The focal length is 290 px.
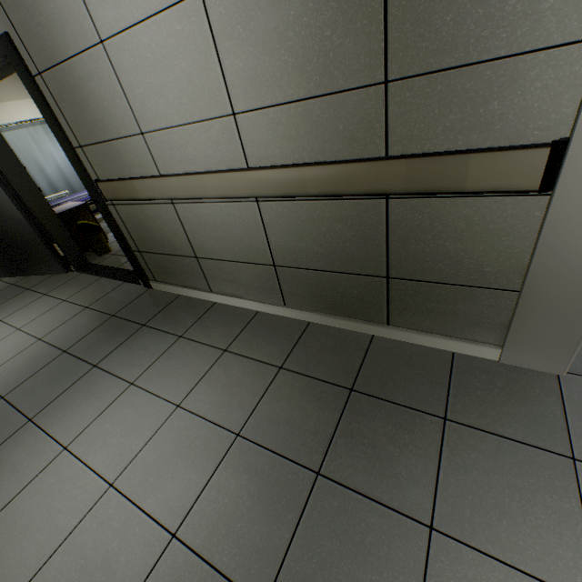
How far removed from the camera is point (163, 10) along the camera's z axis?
1442 millimetres

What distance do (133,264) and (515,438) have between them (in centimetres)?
340

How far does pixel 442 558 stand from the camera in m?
1.10

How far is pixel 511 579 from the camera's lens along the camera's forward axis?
1022 mm

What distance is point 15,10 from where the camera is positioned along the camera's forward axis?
1.87m

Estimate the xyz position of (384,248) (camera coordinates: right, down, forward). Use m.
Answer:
(0.53, -0.24, 1.65)

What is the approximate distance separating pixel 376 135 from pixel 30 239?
4.46m

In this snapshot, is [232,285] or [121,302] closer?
[232,285]

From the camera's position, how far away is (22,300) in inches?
144

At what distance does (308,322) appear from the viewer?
7.55 feet

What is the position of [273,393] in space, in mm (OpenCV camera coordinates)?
(-112, 645, 1836)

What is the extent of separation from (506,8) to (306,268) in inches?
56.9

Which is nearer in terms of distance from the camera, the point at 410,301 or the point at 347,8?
the point at 347,8

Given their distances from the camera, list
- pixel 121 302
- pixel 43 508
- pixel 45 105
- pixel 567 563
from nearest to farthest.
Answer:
pixel 567 563
pixel 43 508
pixel 45 105
pixel 121 302

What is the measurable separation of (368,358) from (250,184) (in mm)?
1333

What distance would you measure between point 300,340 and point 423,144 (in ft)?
4.72

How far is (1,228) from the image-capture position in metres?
3.74

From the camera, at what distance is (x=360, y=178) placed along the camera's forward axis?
4.69 ft

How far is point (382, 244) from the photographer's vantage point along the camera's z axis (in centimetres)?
164

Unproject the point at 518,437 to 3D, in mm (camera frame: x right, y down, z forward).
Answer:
(1074, 692, 1372)

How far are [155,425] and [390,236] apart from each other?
1809mm

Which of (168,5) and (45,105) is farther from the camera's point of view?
(45,105)

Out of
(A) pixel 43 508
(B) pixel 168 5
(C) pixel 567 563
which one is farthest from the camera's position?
(A) pixel 43 508
